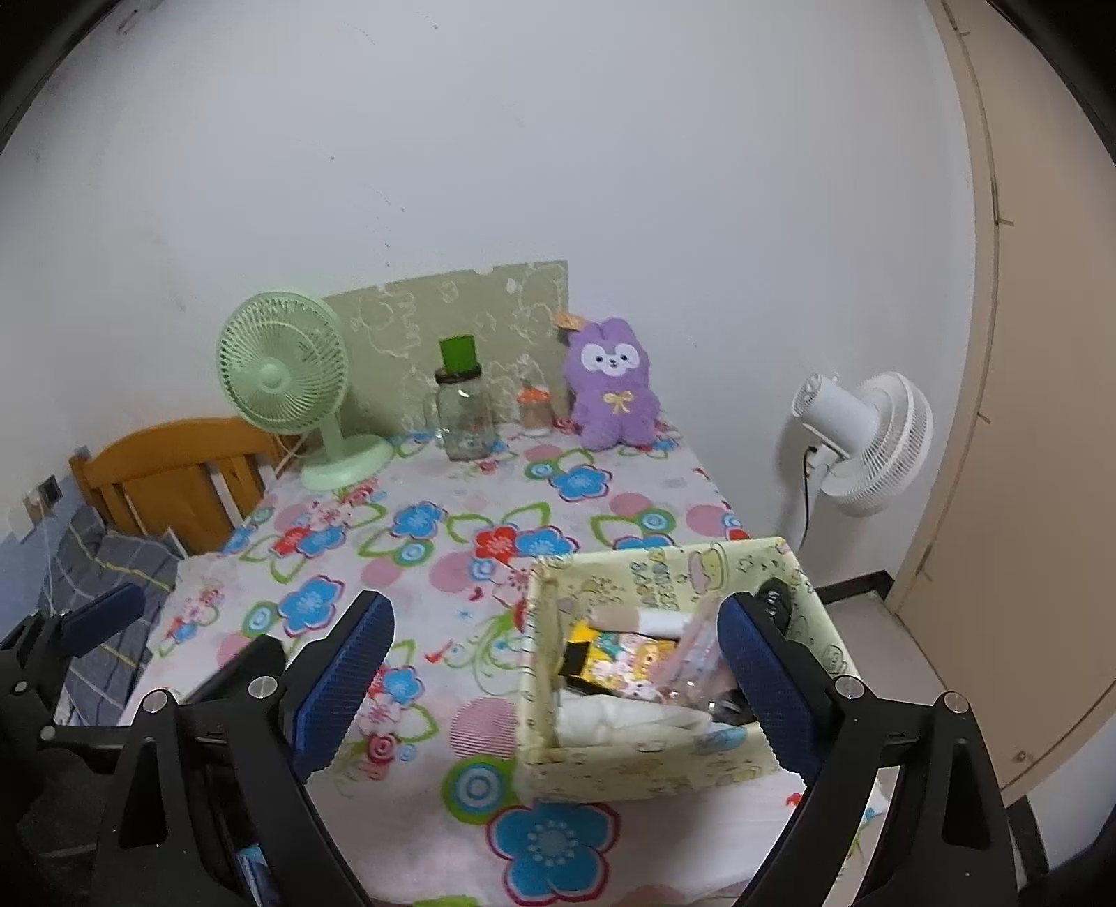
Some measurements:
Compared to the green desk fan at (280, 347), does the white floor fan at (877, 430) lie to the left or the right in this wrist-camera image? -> right
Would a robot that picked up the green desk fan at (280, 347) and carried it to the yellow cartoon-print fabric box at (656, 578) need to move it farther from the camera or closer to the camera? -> closer
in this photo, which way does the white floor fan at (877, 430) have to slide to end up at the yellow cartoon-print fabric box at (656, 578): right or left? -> left
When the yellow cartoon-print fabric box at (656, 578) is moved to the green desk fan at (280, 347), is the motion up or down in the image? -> up
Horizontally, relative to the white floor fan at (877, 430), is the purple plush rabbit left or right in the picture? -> left
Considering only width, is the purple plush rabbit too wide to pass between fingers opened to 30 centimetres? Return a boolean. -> False
